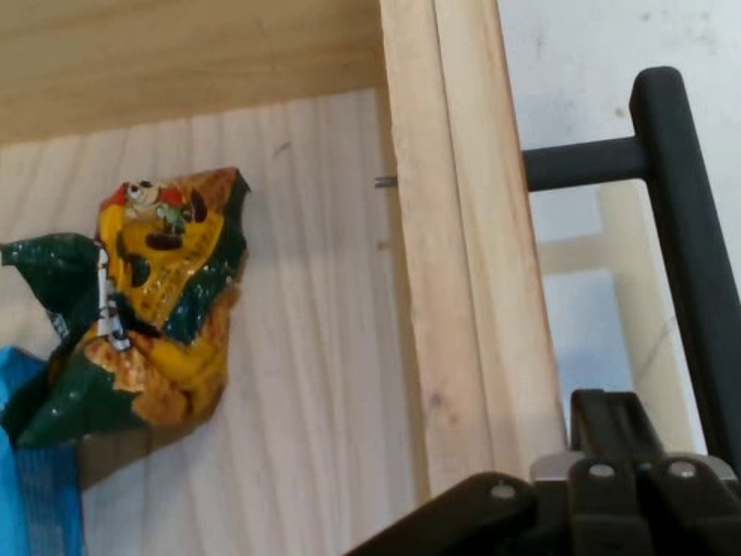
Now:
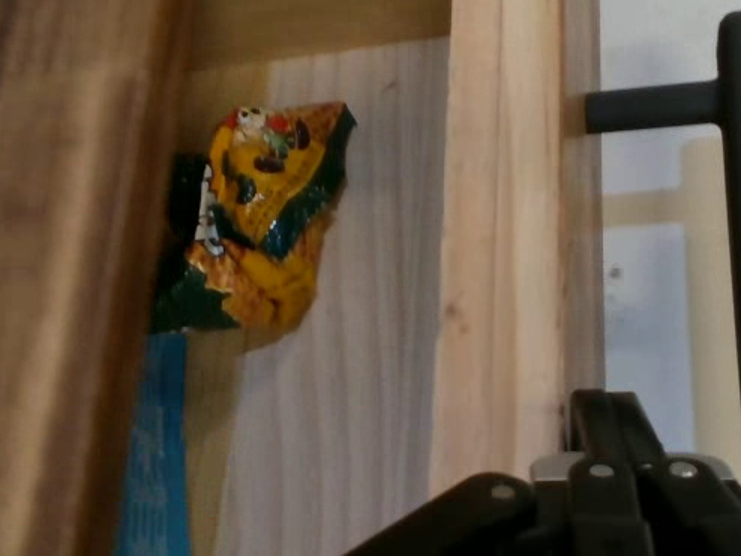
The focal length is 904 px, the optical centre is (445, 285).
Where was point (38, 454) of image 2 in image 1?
out of view
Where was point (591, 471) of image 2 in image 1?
on the gripper
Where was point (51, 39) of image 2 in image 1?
out of view
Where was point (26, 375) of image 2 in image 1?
out of view
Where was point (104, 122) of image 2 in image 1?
out of view
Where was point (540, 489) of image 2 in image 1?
on the gripper
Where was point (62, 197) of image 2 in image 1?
out of view
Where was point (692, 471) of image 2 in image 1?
on the gripper
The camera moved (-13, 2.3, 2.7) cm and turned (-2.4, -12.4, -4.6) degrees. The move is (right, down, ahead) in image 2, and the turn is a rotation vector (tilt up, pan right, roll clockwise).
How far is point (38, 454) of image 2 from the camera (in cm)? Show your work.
Same point in image 1: out of view, so can't triangulate
Depth by eye ≈ 21.2 cm
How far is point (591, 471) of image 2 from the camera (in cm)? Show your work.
Same point in image 1: it moves with the camera, so can't triangulate
Depth by eye ≈ 13.5 cm
